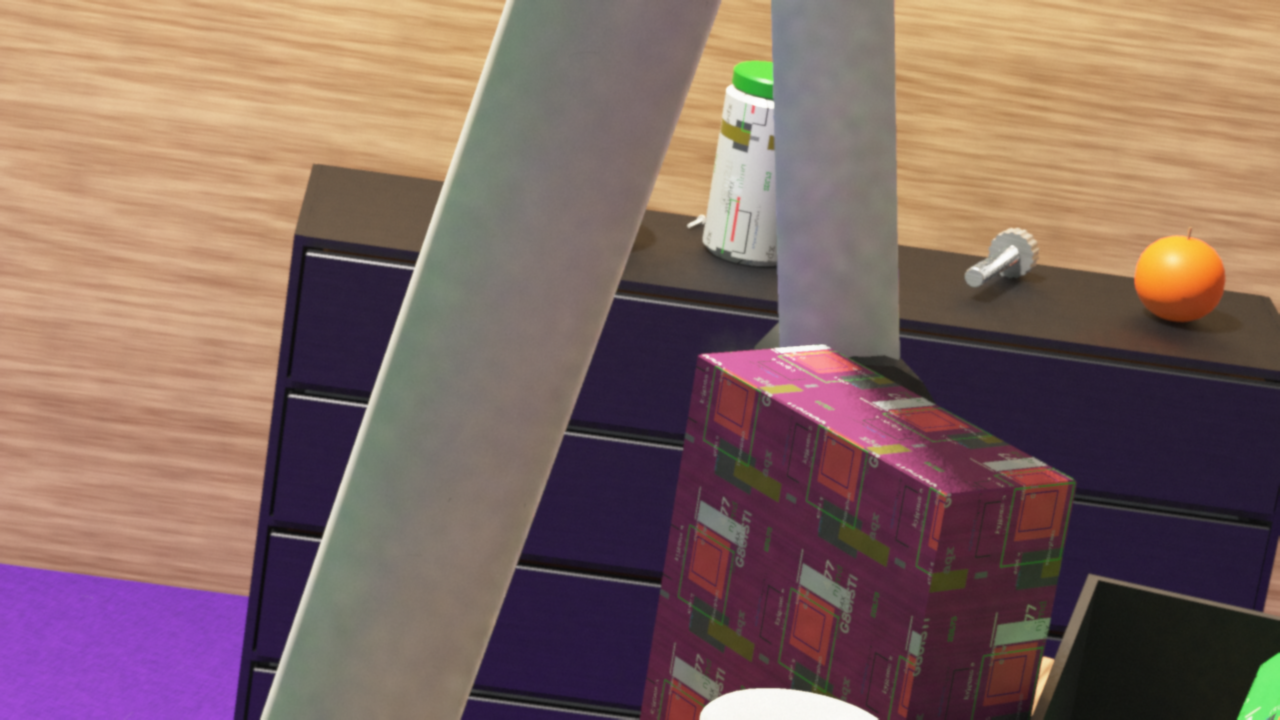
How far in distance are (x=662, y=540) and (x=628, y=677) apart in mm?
118

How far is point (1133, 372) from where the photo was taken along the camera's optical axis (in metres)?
2.967

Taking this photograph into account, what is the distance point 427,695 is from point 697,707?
43.8 centimetres

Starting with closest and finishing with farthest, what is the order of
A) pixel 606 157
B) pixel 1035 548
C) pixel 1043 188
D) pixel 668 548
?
1. pixel 606 157
2. pixel 1035 548
3. pixel 668 548
4. pixel 1043 188

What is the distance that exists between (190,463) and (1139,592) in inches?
88.89

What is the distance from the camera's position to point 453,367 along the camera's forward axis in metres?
1.055

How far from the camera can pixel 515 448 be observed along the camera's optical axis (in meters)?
1.066

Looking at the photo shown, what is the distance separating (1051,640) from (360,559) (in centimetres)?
200.0

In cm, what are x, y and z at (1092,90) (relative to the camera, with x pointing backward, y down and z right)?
(-362.9, -25.3, 42.4)

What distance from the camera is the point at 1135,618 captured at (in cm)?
157.1

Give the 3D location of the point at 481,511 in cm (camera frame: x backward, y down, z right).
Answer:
(-107.2, 4.2, -4.4)

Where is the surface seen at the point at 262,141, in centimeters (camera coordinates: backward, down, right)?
(-363.6, -20.5, -35.4)

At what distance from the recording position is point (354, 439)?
117.20 inches

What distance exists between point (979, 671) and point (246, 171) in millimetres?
2285

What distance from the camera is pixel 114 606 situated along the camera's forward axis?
3.704m

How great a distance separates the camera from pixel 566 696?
119.88 inches

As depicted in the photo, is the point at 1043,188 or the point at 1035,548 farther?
the point at 1043,188

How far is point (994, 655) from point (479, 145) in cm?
46.2

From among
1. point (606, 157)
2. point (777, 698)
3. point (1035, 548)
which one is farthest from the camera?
point (1035, 548)

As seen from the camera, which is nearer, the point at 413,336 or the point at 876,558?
the point at 413,336

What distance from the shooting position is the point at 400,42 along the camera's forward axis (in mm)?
3608

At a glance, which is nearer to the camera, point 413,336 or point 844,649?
point 413,336

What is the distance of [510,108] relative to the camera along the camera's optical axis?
1.032m
